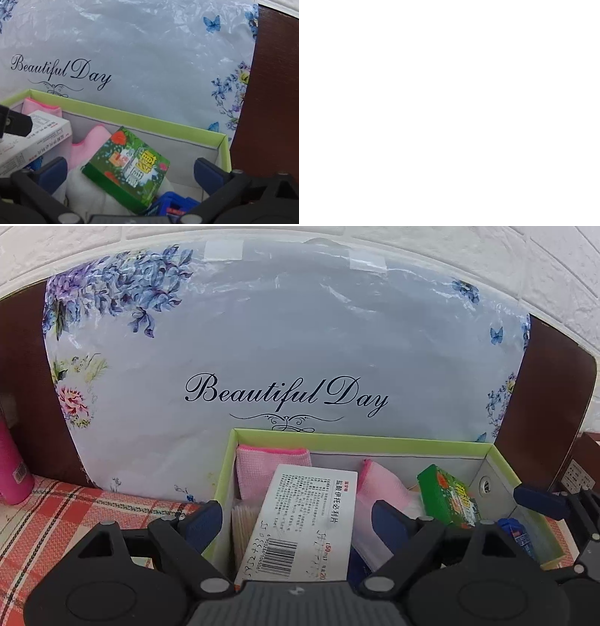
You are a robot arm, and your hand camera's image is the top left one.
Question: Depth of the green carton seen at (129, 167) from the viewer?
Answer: Approximately 17.2 cm

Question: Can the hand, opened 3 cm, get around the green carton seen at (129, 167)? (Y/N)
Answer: N

